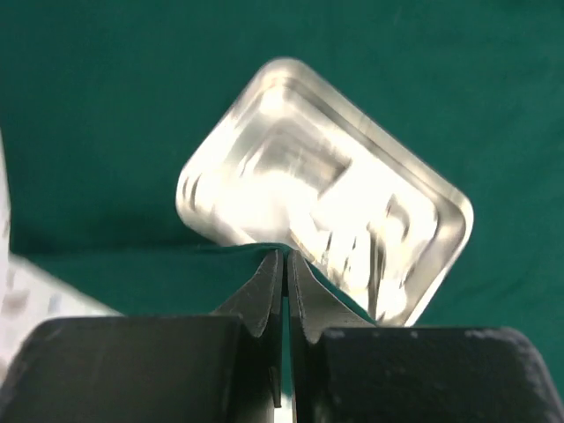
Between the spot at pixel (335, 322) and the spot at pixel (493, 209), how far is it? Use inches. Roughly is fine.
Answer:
14
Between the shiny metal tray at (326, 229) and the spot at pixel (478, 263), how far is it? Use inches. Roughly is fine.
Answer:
7
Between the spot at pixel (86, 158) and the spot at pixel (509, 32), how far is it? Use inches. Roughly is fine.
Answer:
18
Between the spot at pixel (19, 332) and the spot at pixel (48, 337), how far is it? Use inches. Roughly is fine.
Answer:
14
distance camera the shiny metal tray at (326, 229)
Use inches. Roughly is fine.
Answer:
13
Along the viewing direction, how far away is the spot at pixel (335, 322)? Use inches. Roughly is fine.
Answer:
3
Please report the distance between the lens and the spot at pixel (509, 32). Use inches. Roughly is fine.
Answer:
15
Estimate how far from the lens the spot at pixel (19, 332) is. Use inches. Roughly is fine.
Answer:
12
